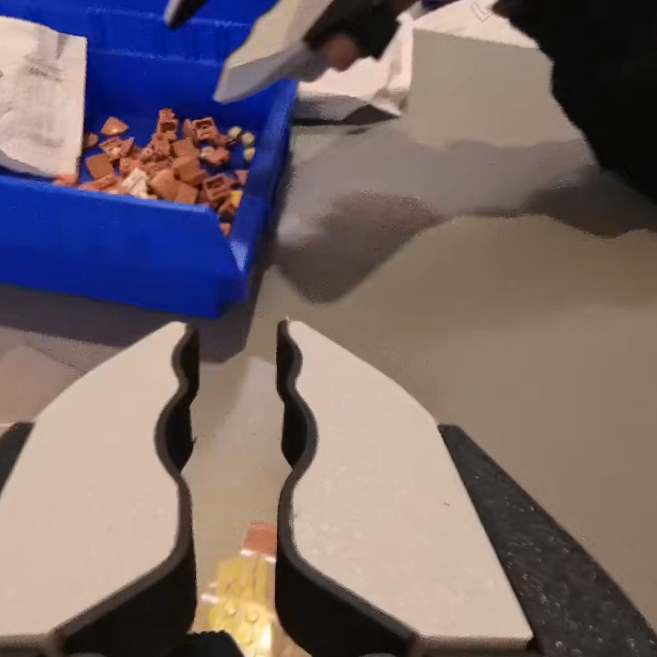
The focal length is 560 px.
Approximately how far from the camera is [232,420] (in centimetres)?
30.2

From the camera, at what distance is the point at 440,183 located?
17.33 inches

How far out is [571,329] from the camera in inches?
14.59

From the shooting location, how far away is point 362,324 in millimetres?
354

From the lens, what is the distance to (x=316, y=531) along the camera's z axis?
0.073 m

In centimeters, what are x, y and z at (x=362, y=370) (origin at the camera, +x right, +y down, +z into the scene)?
(0.6, 0.9, 11.0)

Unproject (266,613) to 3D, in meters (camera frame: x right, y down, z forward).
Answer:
(-0.024, 0.109, 0.200)

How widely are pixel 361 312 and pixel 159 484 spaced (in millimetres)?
286

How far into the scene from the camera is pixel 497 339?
1.178ft

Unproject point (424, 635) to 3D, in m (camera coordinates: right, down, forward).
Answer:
(0.010, 0.035, 0.062)

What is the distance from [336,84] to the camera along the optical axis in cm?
45.5

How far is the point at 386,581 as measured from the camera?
2.67 inches

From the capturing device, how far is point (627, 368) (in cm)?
35.8

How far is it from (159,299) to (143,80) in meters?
0.202
